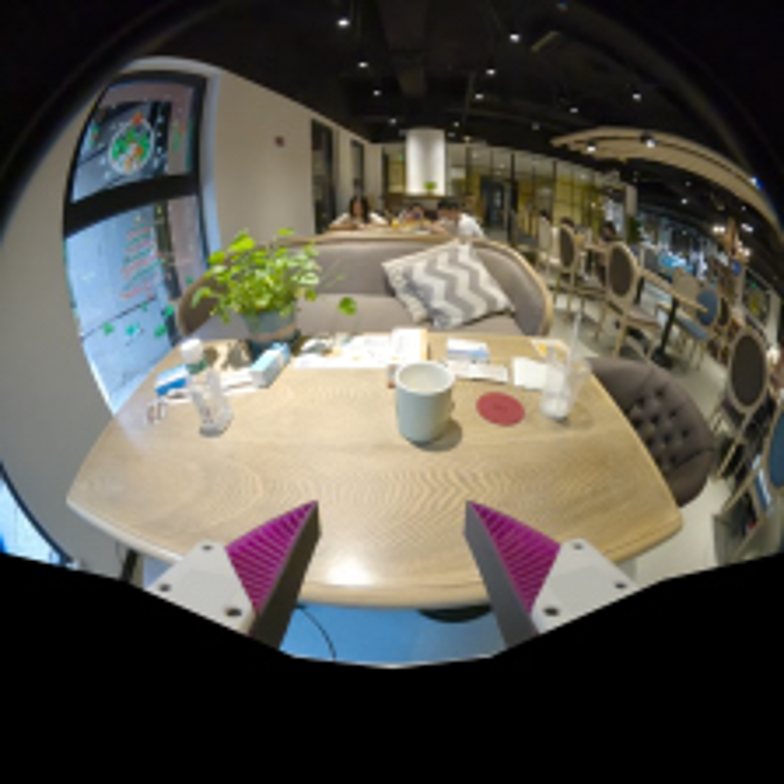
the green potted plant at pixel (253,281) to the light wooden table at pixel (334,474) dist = 449 mm.
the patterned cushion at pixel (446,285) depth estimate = 1303 mm.
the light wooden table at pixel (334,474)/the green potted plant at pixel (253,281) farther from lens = The green potted plant.
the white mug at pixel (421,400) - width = 74 mm.
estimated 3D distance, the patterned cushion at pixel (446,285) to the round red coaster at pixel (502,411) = 934 mm.
